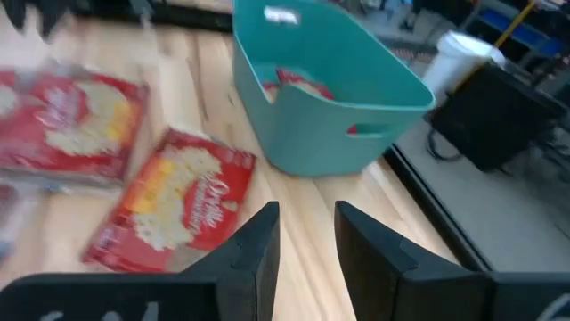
The range from the camera to the surface at (500,58) is 205cm.
The real-world distance between the surface at (323,196) and the surface at (344,166) is approximately 4cm.
A string stretched from the surface at (305,119) to the surface at (500,58) would measure 246cm.
Weighing the surface at (220,230) against the surface at (323,196) for camera distance, the nearer is the surface at (220,230).
